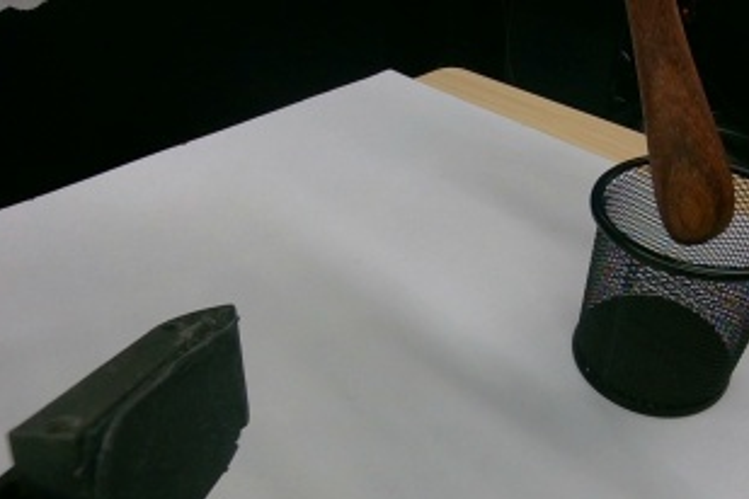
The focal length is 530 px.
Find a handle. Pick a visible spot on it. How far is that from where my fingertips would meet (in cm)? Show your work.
Where the fingertips would meet: at (494, 320), depth ≈ 11.2 cm
Handle: at (689, 168), depth ≈ 18.9 cm
Forward = object depth - fingertip depth = 18.9 - 11.2 = 7.7 cm
Right of the fingertips ≈ 7.7 cm
Down from the fingertips ≈ -5.0 cm
Total distance = √(forward² + right² + down²) = √(7.7² + 7.7² + (-5.0)²) = 12.0 cm
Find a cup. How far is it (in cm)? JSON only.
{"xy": [677, 301], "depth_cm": 21.1}
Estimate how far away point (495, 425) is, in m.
0.26
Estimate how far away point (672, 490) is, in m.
0.23
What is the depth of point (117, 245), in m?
0.37
